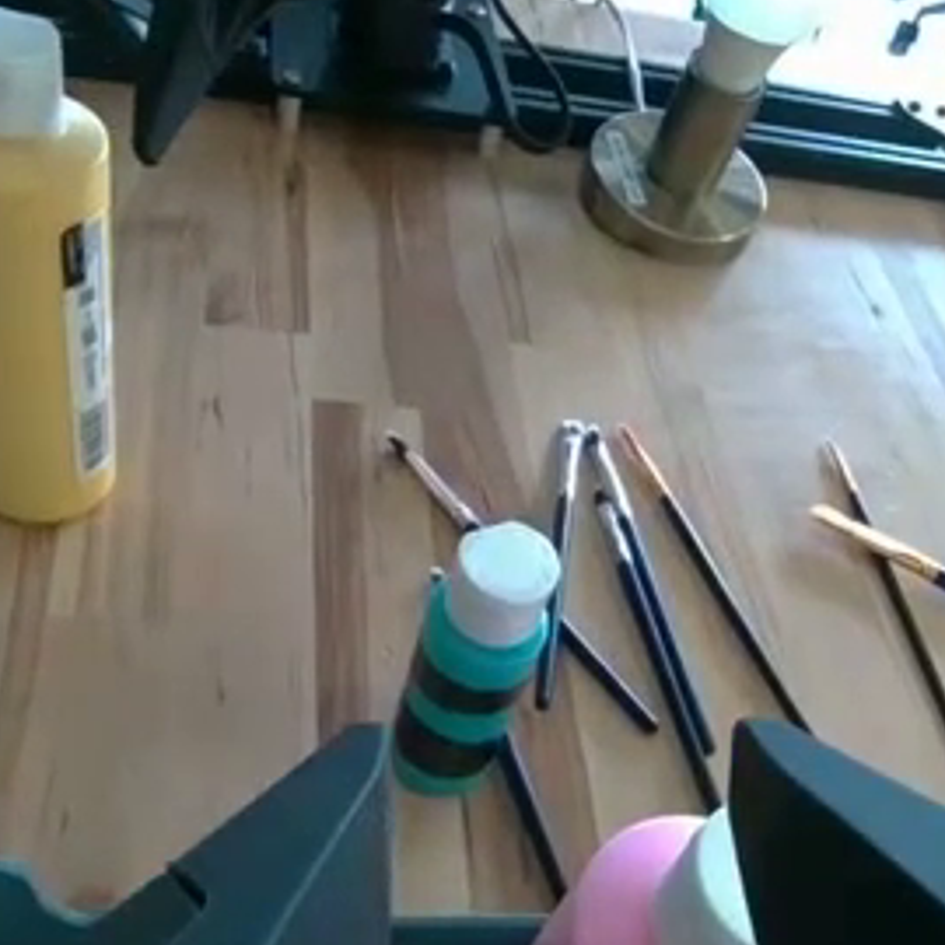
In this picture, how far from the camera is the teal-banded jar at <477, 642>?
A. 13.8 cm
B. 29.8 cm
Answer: B. 29.8 cm
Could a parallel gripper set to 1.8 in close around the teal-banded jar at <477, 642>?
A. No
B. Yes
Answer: B. Yes
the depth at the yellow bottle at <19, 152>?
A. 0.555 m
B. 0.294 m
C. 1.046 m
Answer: B. 0.294 m
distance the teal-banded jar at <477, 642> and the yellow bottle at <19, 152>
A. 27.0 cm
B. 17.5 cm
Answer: B. 17.5 cm
